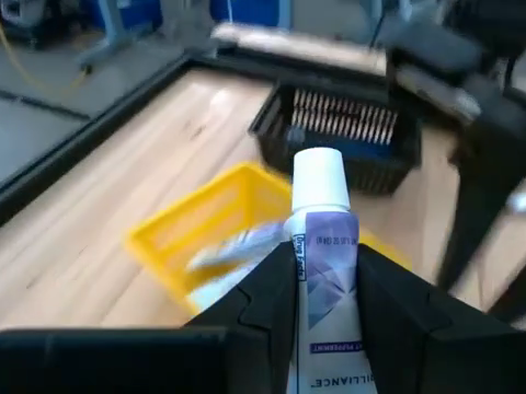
Width-wise, the white cap at (319, 187) comes in at 15 mm.
The small white toothpaste tube at (329, 366) has a depth from the camera of 84 mm.
The estimated depth of the black bin at (309, 116) from the camera is 404 mm.
Looking at the yellow bin at (243, 200) and the white cap at (319, 187), what sits nearer the lens is the white cap.
